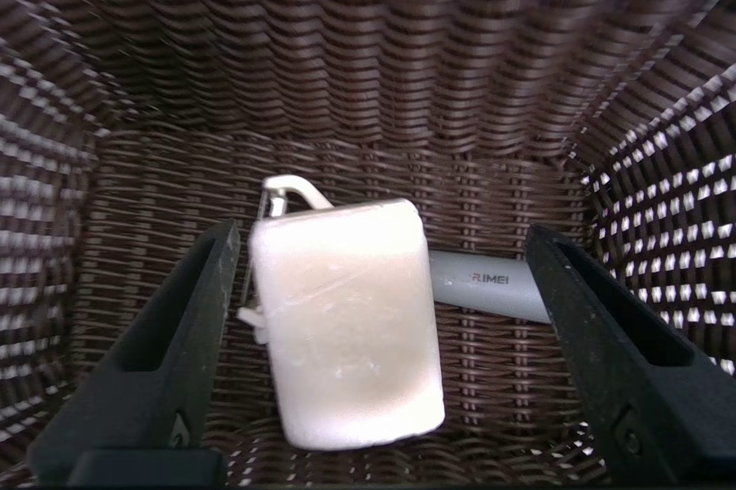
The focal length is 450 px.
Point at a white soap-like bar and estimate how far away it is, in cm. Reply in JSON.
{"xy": [339, 257], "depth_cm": 15.8}
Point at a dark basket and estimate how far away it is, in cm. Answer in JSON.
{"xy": [571, 114], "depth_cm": 18.6}
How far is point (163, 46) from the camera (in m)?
0.169
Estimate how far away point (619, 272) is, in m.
0.192
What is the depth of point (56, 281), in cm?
19.0
